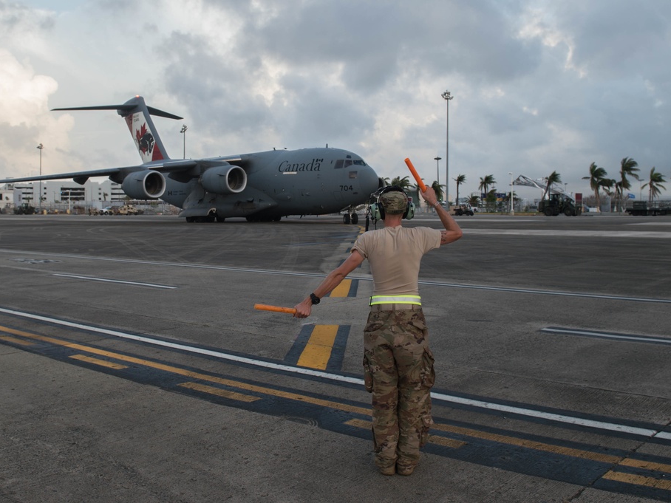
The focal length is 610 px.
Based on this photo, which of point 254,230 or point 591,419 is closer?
point 591,419

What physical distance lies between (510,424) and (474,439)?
1.39 feet

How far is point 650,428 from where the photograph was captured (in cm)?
451

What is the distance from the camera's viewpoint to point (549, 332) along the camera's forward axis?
25.6 ft

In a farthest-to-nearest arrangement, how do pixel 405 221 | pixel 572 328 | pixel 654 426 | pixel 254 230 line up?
pixel 405 221 → pixel 254 230 → pixel 572 328 → pixel 654 426

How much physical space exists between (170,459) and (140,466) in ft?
0.65

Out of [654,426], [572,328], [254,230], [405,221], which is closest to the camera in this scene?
[654,426]

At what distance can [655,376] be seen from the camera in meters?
5.83

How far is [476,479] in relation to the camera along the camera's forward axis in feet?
12.3

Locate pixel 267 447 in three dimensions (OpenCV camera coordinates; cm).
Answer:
(-48, 137, 422)

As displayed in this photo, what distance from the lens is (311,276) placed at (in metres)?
13.5

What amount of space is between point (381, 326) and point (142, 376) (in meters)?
2.96

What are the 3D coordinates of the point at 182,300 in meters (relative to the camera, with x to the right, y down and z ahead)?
(-2.61, 0.83, 10.37)

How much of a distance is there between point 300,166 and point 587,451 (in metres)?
32.1

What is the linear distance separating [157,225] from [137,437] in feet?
118

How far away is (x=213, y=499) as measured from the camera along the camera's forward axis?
3499 millimetres

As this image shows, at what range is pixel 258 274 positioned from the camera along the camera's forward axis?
13956mm

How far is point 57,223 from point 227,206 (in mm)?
15285

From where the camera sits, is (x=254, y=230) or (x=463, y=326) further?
(x=254, y=230)

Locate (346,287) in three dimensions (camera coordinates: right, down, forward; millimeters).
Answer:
(211, 717, 12033)

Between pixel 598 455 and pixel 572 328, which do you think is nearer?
pixel 598 455

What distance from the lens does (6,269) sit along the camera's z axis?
1492cm

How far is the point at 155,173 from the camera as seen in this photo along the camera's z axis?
38167 millimetres
